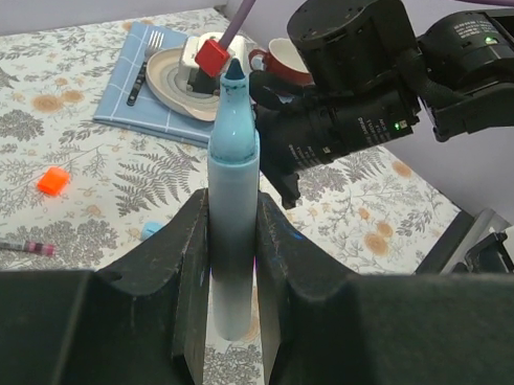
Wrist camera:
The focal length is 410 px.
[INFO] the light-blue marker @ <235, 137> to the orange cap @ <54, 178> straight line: 45.1 centimeters
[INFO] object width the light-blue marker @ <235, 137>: 1.4 centimeters
